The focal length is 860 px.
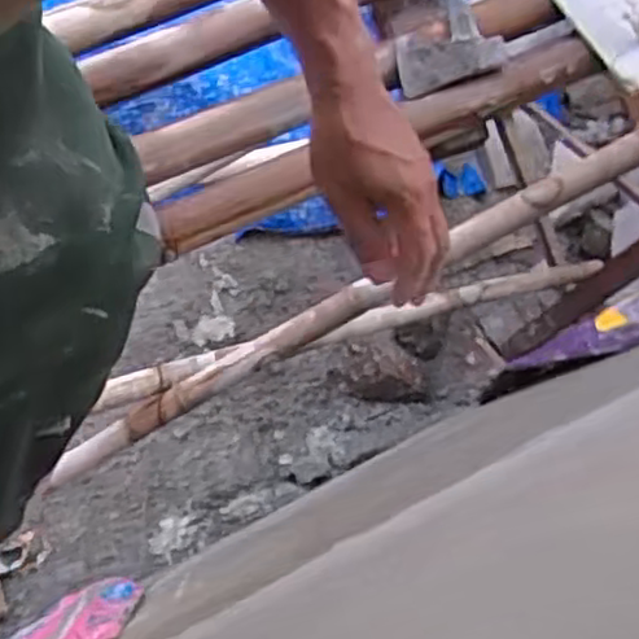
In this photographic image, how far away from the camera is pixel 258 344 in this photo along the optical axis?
128.0 cm

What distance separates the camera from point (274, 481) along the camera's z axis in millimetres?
2231

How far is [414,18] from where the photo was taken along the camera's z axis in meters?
0.767

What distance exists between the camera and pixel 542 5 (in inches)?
30.27

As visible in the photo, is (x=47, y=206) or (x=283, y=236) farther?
(x=283, y=236)

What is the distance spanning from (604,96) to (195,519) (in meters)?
1.794

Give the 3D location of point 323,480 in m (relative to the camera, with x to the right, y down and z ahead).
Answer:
(0.008, 0.403, 2.238)

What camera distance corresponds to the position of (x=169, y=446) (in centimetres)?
222.1

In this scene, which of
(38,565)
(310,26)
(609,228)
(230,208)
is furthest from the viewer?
(609,228)

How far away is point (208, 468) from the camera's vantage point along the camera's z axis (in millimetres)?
2224

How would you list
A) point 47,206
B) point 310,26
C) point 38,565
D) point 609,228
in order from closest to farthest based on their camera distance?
point 47,206 → point 310,26 → point 38,565 → point 609,228

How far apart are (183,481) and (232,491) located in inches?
4.99

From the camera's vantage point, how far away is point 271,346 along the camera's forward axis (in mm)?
1272

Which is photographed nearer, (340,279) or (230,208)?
(230,208)

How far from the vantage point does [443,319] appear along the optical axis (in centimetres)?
238.8

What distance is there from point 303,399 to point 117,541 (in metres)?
0.574

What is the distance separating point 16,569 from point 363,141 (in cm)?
195.1

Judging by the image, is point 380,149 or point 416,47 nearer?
point 380,149

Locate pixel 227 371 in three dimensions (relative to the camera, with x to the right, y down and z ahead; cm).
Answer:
(-13.6, 7.5, 128.2)

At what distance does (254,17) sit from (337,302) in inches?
22.97

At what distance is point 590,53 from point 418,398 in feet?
5.226

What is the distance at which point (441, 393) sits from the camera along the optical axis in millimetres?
2403

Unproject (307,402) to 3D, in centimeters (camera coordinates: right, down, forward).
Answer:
(-3.2, 21.3, 227.7)
